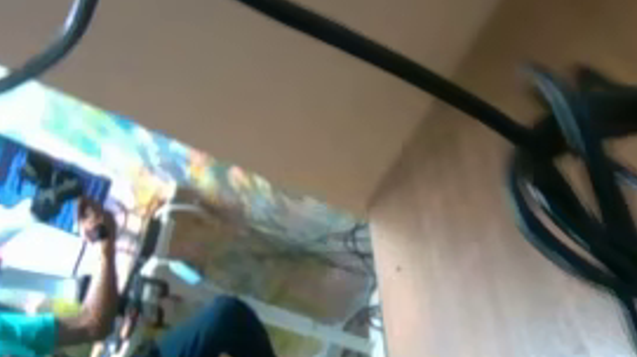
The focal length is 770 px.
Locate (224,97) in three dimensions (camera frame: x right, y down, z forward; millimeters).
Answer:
(-92, -82, 839)

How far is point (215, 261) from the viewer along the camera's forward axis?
2534 mm

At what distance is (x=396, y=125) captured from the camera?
857 mm

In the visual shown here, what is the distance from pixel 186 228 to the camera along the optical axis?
252.3cm

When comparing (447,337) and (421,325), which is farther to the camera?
(421,325)

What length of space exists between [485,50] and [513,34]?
0.158ft

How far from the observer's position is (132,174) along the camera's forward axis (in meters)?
2.623

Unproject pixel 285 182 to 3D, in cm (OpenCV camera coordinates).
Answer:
(-3.3, 0.5, 89.1)

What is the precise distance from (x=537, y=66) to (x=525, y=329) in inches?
9.74

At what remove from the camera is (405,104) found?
844 millimetres

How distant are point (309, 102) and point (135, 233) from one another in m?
1.748

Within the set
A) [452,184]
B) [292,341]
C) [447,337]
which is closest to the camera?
[447,337]

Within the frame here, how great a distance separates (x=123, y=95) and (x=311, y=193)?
0.722 feet

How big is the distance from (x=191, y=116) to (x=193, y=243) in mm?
1707

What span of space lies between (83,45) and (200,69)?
0.109 m

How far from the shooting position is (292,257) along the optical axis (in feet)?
8.960

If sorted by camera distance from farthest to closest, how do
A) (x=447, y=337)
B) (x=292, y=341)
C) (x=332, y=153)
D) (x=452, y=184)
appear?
1. (x=292, y=341)
2. (x=332, y=153)
3. (x=452, y=184)
4. (x=447, y=337)

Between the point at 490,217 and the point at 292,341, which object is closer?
the point at 490,217

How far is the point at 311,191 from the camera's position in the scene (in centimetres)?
89.6

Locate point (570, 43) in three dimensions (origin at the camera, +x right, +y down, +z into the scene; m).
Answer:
(0.203, -0.110, 0.603)

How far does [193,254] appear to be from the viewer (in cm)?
248.9

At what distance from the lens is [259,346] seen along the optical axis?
1.834 m
